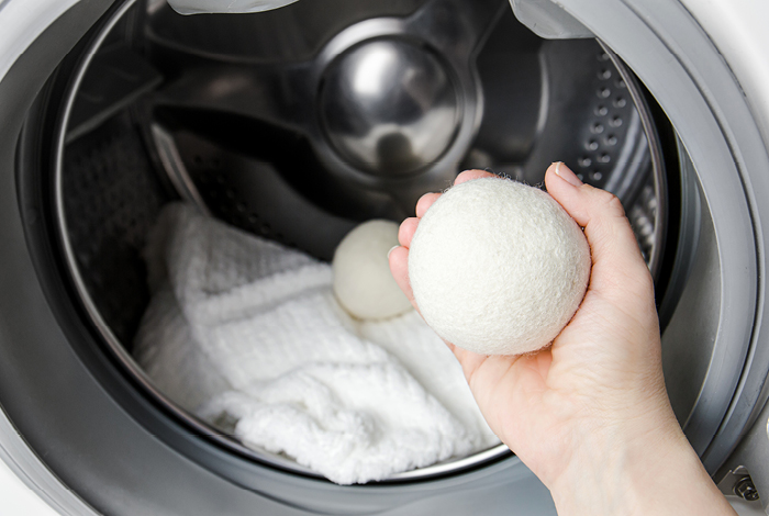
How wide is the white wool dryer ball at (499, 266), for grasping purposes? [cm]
7.6
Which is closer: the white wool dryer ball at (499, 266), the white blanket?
white wool dryer ball
